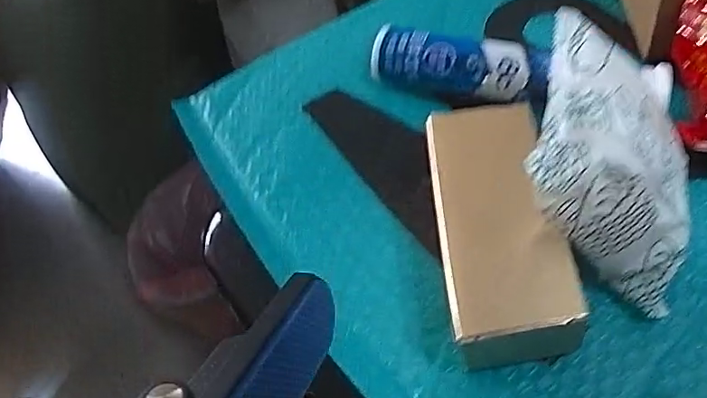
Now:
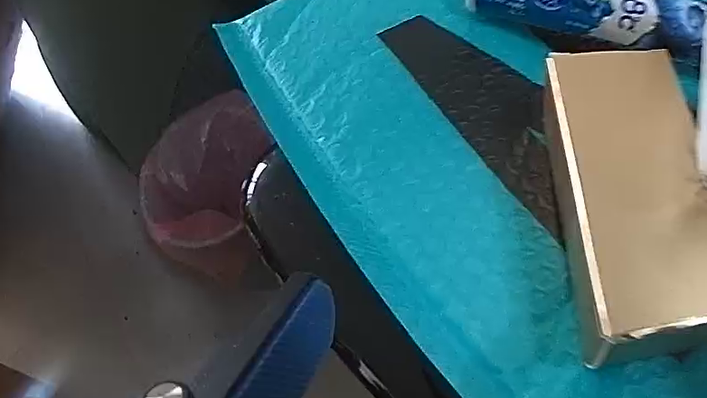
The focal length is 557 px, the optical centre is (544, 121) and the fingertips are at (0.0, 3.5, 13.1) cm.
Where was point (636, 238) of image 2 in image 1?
[490, 260]
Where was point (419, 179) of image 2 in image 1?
[333, 223]
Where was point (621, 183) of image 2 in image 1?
[483, 216]
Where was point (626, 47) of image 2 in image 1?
[505, 102]
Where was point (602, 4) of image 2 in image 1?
[481, 67]
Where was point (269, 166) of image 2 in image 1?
[220, 221]
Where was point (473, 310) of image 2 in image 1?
[374, 327]
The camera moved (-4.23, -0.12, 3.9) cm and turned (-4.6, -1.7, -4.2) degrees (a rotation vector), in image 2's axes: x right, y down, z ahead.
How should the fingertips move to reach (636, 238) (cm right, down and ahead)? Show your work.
Same point in image 1: (490, 260)
Lens distortion: small
Corrected for the turn = (490, 260) rotated by (4.6, 1.7, 4.2) degrees = (499, 209)
Disparity in x = 499 − 636 = -137 px
Pixels from centre = 499 − 544 = -45 px
Depth = (focal length × move right − pixels from centre × move ahead) ÷ disparity = (557 × (-4.23) − (-45) × 3.9) ÷ (-137) = (-2356.11 − (-175.5)) ÷ (-137) = -2180.61 ÷ (-137) = 15.9 cm
Right of the camera = (x − centre x) × depth ÷ focal length = (636 − 544) × 15.9 ÷ 557 = 2.6 cm
Down from the camera = (y − centre y) × depth ÷ focal length = (238 − 121) × 15.9 ÷ 557 = 3.3 cm
Offset = (right, down, depth) − fingertips = (2.6, 3.3, 15.9) − (0.0, 3.5, 13.1) = (2.6, -0.2, 2.8) cm
Would closing now pinch that exact spot? no
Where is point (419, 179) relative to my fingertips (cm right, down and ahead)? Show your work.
Same point in image 1: (333, 223)
Lens distortion: too large to triangulate
Estimated depth ≈ 18.8 cm
Right of the camera = (x − centre x) × depth ÷ focal length = (419 − 544) × 18.8 ÷ 557 = -4.2 cm
Down from the camera = (y − centre y) × depth ÷ focal length = (179 − 121) × 18.8 ÷ 557 = 2.0 cm
Offset = (right, down, depth) − fingertips = (-4.2, 2.0, 18.8) − (0.0, 3.5, 13.1) = (-4.2, -1.5, 5.7) cm
Would closing now pinch that exact spot? no
